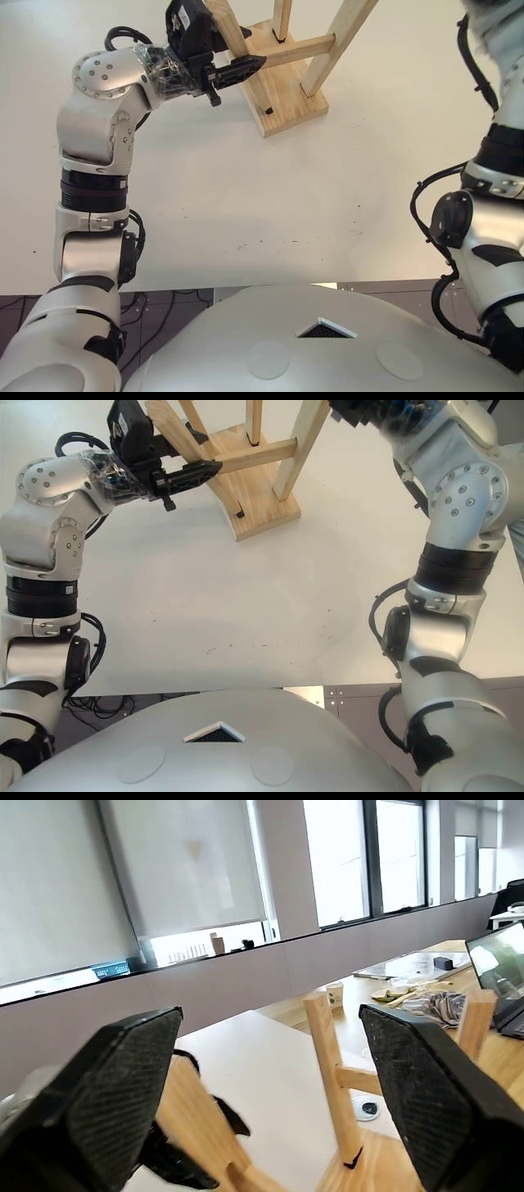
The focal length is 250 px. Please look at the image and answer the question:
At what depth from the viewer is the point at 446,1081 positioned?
0.057 metres

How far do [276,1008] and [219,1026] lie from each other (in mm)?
251

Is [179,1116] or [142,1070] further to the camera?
[179,1116]

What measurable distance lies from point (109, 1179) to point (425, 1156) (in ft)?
0.264

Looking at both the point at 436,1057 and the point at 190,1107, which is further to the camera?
the point at 190,1107

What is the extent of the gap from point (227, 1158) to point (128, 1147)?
16.4 centimetres

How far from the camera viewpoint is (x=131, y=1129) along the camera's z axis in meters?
0.069

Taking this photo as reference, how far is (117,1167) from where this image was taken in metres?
0.064

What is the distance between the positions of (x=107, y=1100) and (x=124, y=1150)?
1.7cm

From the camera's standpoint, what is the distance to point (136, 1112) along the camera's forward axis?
70 mm

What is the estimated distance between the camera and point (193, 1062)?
239 mm

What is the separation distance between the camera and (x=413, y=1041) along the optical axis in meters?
0.067

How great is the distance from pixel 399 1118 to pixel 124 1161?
79mm

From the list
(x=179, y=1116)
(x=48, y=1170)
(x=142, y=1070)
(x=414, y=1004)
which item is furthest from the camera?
(x=414, y=1004)

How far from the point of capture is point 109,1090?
6.1 cm

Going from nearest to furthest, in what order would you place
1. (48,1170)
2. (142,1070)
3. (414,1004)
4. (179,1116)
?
1. (48,1170)
2. (142,1070)
3. (179,1116)
4. (414,1004)

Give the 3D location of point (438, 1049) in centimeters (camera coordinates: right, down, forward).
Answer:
(4.2, 1.1, 6.1)

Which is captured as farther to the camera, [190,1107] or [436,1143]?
[190,1107]

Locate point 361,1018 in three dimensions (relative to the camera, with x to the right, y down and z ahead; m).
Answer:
(0.039, 0.006, 0.102)

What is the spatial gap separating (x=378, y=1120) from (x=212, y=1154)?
1.031ft

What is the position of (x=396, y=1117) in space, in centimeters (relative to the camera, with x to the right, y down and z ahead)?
(4.0, 3.5, 7.8)

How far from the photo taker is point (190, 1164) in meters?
0.182

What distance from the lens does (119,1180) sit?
65mm
